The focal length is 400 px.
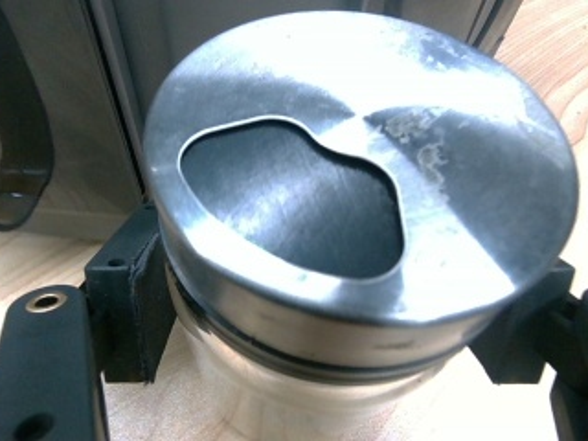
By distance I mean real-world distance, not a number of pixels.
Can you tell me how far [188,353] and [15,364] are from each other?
55mm

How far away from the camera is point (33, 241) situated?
0.133 metres

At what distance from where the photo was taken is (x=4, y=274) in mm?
125

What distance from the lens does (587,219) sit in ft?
0.558

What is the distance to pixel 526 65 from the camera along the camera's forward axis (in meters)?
0.244

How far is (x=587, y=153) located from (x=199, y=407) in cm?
20.5

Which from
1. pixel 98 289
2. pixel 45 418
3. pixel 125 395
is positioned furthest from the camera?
pixel 125 395

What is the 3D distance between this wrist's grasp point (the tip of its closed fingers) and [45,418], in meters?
0.076

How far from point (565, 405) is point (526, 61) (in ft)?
0.771

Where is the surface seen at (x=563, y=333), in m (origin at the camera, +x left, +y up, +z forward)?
(-0.049, -0.021, 0.075)

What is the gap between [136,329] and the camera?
0.245ft

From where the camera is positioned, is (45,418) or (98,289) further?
(98,289)

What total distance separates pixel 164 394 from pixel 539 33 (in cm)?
30.8

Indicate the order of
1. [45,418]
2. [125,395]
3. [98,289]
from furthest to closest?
[125,395]
[98,289]
[45,418]

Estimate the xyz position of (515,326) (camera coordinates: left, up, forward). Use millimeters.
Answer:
(-43, -21, 79)

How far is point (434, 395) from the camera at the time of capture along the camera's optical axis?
0.119 m

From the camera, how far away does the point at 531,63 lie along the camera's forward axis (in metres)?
0.245

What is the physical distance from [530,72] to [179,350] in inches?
9.69

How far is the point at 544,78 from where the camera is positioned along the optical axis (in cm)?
23.5

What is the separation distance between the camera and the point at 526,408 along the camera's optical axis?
0.117 meters

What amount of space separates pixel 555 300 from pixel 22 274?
147 mm

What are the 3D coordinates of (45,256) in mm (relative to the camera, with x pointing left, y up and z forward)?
(85, -12, 130)

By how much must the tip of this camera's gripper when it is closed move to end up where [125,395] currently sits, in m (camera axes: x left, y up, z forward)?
(0.051, -0.042, -0.006)
